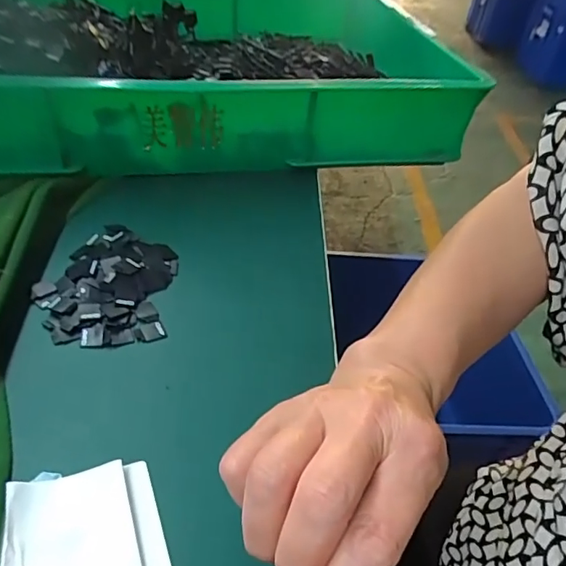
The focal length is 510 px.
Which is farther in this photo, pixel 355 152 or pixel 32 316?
pixel 355 152

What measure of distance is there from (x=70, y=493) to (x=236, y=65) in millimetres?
482

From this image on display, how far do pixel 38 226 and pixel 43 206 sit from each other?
19 mm

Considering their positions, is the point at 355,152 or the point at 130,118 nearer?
the point at 130,118

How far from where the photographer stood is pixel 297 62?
0.596 metres

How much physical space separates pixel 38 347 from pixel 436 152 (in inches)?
15.73

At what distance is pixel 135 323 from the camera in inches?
12.57

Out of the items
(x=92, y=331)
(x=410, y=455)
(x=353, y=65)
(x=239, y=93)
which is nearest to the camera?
(x=410, y=455)

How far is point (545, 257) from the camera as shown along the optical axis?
0.994ft

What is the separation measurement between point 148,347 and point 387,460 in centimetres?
18.3

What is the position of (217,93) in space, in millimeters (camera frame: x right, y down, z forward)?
(-52, -144, 419)

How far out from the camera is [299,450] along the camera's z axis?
0.554ft

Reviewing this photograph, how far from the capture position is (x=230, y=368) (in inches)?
12.30

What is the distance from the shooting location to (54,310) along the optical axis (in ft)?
1.047

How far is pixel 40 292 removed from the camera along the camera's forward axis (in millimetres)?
331

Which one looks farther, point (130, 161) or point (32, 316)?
point (130, 161)

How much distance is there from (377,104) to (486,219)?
17.8 centimetres

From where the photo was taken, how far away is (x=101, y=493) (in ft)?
0.746

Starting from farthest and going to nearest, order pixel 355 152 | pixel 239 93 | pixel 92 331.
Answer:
pixel 355 152
pixel 239 93
pixel 92 331

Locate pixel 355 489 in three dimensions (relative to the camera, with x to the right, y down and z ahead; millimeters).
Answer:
(22, 65, 151)

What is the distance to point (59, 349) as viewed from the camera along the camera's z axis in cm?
29.8

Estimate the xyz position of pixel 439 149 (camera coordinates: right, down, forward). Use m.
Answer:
(0.148, -0.123, 0.515)

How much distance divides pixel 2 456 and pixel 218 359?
132 mm
